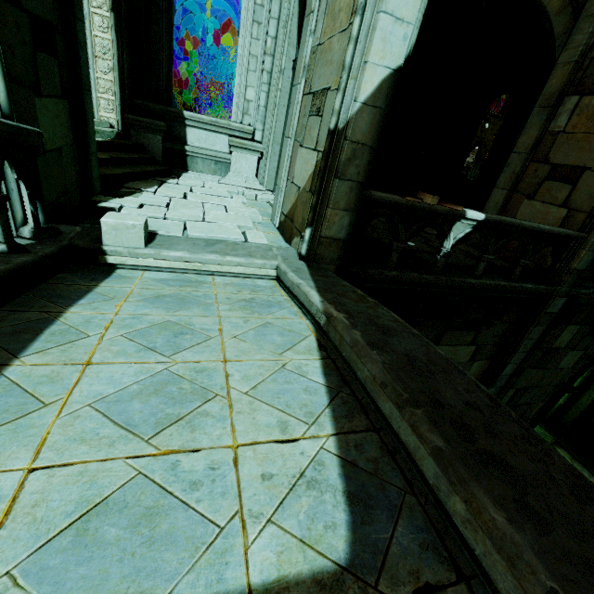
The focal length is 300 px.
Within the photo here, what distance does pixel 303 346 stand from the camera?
2.73 metres

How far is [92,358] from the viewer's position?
207 cm

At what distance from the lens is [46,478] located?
132 cm

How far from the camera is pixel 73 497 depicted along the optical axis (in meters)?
1.27

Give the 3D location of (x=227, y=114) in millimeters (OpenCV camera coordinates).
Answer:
(-3574, -9427, 15352)

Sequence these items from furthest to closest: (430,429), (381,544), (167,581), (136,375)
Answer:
(136,375) → (430,429) → (381,544) → (167,581)

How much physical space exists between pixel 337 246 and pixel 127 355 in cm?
325

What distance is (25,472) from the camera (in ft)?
4.33

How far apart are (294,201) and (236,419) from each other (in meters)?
4.34

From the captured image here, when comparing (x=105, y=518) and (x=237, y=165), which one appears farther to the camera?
(x=237, y=165)

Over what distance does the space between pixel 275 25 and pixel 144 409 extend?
9.69m

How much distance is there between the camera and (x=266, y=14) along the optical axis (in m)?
7.53

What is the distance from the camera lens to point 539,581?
105cm

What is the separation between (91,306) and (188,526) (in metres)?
2.27

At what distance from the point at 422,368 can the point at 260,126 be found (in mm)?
8839

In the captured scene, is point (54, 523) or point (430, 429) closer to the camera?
point (54, 523)

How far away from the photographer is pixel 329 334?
2.67 metres

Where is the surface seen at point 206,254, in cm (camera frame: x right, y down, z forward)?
(-127, -59, 418)

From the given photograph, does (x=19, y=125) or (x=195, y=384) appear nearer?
(x=195, y=384)

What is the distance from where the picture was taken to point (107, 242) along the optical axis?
377 cm

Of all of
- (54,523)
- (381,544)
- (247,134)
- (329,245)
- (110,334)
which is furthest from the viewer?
(247,134)

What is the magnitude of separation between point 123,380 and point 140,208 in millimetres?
4309

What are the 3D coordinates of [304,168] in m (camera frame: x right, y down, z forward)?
(0.13, -2.14, 4.93)
